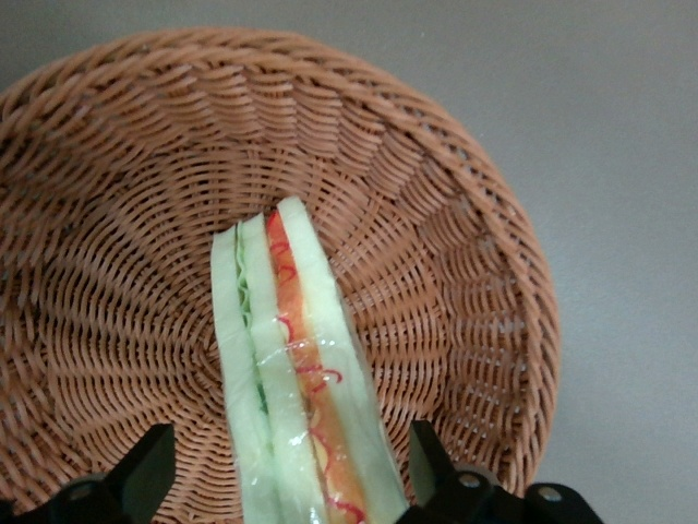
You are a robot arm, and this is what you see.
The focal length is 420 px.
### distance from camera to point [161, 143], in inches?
7.9 in

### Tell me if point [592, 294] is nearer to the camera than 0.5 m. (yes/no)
yes

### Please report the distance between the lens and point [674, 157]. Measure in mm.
235 mm

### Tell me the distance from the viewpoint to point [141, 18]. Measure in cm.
20.9 cm

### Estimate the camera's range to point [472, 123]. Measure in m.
0.226 m

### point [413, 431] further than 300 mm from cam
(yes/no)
no

